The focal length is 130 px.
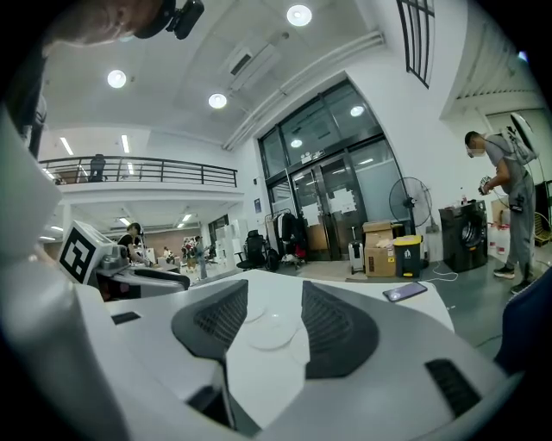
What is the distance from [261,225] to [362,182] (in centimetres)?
310.9

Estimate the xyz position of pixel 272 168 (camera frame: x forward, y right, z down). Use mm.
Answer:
(4358, -88, -1741)

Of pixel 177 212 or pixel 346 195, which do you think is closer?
pixel 346 195

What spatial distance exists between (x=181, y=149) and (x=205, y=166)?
1059 mm

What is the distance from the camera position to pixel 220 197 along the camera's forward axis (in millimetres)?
4255

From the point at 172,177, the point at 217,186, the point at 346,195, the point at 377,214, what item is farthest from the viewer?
the point at 217,186

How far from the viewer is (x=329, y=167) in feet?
9.794

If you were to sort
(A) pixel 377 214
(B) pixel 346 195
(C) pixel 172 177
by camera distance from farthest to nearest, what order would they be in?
(C) pixel 172 177 > (B) pixel 346 195 > (A) pixel 377 214

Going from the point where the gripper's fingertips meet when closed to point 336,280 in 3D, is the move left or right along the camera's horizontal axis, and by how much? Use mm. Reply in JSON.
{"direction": "right", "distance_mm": 1072}

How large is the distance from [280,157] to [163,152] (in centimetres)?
387.2

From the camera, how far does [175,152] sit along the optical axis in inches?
135.21

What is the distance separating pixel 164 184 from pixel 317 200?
420.2 centimetres

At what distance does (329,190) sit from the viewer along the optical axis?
9.916 ft

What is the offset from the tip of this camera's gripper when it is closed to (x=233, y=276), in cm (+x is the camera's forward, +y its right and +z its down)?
(88.6, -34.0, 43.0)

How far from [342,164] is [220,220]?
577.6 cm

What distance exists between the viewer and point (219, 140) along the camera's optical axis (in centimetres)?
468.0

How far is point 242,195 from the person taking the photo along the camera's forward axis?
16.174ft

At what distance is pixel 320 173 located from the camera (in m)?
3.146

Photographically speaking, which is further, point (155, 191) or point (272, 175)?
point (272, 175)

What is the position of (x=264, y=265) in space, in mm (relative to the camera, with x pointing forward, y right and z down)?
(3312, -294, 1251)

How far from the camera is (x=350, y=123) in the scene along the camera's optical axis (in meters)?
2.541

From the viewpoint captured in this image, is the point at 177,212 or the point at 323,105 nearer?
the point at 323,105

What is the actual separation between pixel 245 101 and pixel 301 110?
183.4 cm

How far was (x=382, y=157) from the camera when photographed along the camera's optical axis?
214.5 centimetres

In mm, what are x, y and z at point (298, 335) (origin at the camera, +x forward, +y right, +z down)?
(301, 68, 342)

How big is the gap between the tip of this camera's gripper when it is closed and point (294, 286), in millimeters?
637

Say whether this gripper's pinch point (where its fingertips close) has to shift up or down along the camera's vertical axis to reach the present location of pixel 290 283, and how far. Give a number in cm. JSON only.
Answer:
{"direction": "down", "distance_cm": 32.1}
